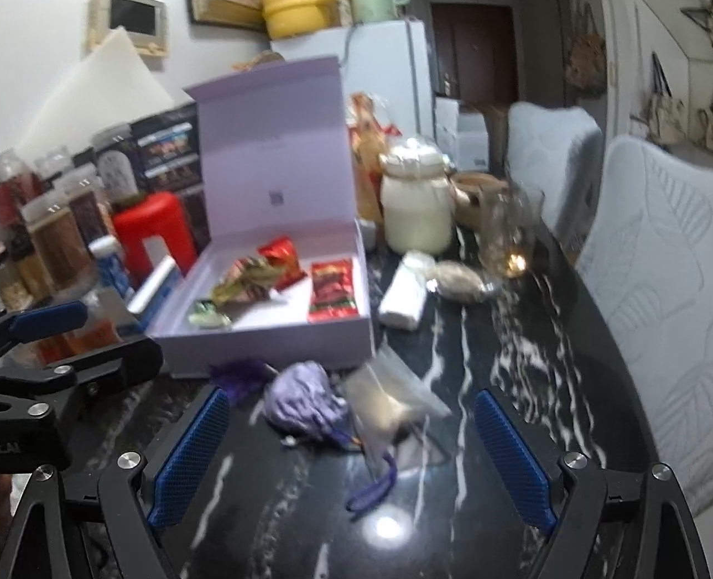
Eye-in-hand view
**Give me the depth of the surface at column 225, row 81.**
That's 39 centimeters.

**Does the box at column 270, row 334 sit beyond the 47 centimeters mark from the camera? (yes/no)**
No.

